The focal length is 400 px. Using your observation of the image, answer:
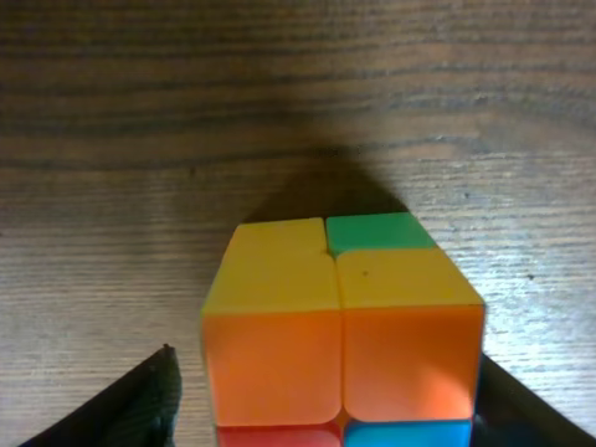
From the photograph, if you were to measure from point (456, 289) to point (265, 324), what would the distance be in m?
0.03

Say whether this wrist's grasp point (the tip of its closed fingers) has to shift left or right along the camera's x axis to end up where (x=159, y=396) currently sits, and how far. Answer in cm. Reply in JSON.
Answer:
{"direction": "left", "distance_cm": 3.0}

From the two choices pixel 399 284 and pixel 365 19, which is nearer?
pixel 399 284

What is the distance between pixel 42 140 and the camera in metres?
0.11

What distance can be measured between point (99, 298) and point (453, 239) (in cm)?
11.0

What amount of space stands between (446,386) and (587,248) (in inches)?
3.12

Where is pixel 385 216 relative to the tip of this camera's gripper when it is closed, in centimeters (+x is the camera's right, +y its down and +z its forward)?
(2.3, -3.6, 1.8)

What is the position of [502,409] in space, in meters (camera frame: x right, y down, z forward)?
(0.036, 0.033, 0.070)

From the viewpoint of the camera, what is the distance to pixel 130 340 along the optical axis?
0.431 feet

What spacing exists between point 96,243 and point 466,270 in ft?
0.36

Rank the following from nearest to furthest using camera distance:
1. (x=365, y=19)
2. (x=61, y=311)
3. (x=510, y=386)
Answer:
1. (x=510, y=386)
2. (x=365, y=19)
3. (x=61, y=311)

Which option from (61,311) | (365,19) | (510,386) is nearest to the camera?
(510,386)

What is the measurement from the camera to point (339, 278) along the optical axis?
0.08 meters

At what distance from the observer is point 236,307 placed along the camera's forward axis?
70 mm

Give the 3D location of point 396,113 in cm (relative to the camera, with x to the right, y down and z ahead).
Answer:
(2.6, -2.9, 10.7)

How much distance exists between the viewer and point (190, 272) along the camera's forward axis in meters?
0.12

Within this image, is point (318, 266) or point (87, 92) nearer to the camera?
point (318, 266)

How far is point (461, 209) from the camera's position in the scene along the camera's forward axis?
0.12 metres

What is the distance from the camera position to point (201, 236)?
0.12m

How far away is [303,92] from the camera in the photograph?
106 millimetres

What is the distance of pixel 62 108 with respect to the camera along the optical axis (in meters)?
0.11

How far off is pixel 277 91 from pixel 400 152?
0.04 metres

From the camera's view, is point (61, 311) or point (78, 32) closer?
point (78, 32)

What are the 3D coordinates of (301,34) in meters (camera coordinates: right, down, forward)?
(0.001, -0.048, 0.101)

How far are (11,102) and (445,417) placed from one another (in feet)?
0.42

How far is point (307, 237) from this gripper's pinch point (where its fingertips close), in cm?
3.2

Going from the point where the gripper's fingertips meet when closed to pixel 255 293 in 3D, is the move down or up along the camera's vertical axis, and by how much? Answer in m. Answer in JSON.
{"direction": "up", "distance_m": 0.022}
